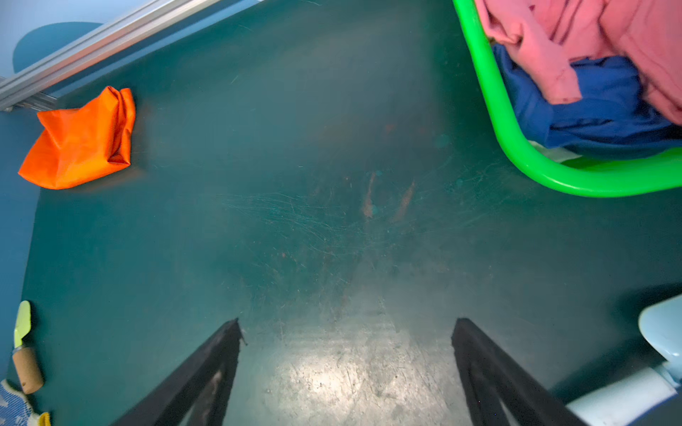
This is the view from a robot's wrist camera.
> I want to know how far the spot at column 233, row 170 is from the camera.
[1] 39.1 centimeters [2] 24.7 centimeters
1
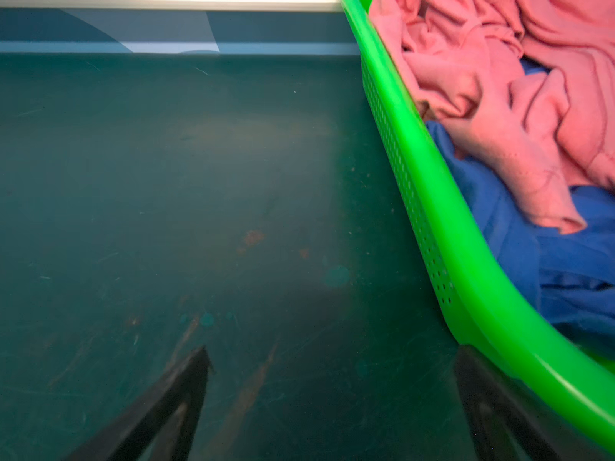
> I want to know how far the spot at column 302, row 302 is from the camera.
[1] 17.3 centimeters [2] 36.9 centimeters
1
